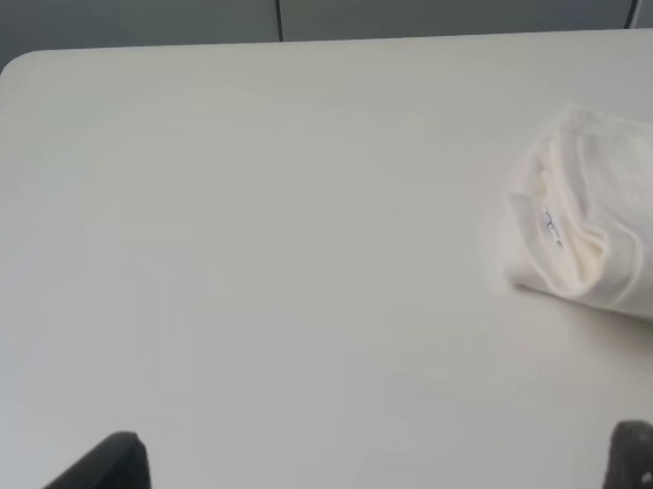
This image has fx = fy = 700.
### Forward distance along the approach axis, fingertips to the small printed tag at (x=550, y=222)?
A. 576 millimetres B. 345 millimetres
B

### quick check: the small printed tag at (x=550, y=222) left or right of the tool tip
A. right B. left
A

